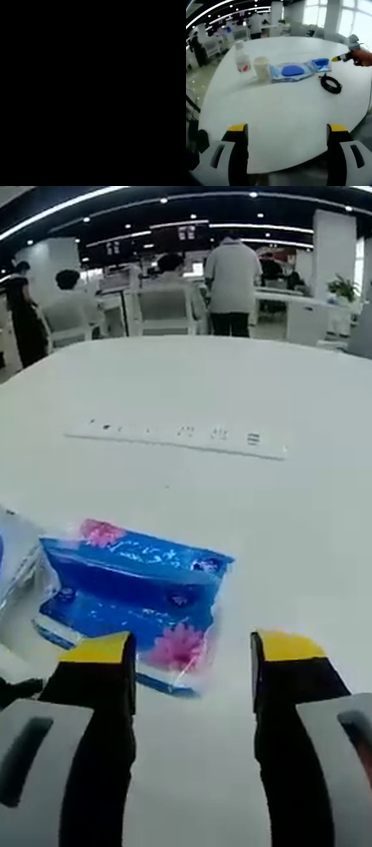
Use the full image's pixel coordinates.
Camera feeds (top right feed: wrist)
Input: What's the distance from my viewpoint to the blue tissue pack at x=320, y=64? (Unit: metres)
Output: I'd estimate 0.399 m.
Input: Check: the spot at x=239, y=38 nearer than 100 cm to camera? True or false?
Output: False.
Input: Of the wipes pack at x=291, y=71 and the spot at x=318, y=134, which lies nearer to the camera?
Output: The spot at x=318, y=134, I think.
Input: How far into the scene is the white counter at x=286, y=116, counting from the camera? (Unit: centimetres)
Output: 23.9 cm from the camera.
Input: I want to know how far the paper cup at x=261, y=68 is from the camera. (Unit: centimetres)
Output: Approximately 29.0 cm.
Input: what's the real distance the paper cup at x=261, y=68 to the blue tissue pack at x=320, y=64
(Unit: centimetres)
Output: Best guess: 32.5 cm.
